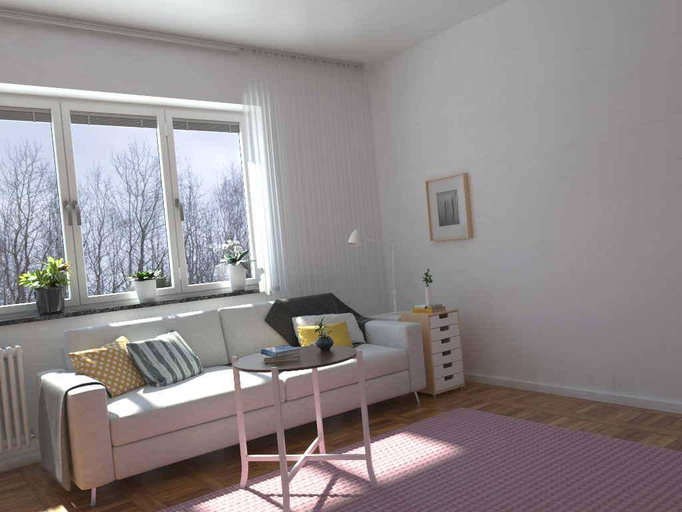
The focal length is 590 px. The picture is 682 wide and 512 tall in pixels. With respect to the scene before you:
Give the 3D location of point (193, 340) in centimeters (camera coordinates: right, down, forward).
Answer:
(-102, 51, 407)

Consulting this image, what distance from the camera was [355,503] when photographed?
2.72 meters

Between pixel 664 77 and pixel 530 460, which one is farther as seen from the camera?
pixel 664 77

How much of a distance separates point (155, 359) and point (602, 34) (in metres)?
3.50

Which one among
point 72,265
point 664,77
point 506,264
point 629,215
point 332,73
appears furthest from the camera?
point 332,73

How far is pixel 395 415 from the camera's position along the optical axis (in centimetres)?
413

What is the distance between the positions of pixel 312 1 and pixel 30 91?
2008mm

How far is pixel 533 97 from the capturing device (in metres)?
4.25

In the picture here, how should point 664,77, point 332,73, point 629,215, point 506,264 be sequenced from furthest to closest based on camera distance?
point 332,73, point 506,264, point 629,215, point 664,77

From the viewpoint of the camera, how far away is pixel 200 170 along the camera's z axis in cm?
485

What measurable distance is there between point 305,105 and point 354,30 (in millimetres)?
760

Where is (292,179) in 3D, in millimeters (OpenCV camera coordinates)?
(-413, -731, 4985)

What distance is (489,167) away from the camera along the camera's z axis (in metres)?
4.61

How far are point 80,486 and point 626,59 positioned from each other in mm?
3985

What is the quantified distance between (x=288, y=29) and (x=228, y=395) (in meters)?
2.80

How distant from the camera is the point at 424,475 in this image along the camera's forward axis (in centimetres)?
298

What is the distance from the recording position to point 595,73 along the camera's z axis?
387cm

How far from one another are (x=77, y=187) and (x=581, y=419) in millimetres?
3785

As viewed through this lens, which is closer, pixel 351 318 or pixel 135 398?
pixel 135 398

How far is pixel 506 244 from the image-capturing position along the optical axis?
454cm

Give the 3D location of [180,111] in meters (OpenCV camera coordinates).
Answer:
(-1.28, -1.24, 4.73)

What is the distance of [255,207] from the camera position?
4798mm

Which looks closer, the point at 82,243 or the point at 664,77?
the point at 664,77
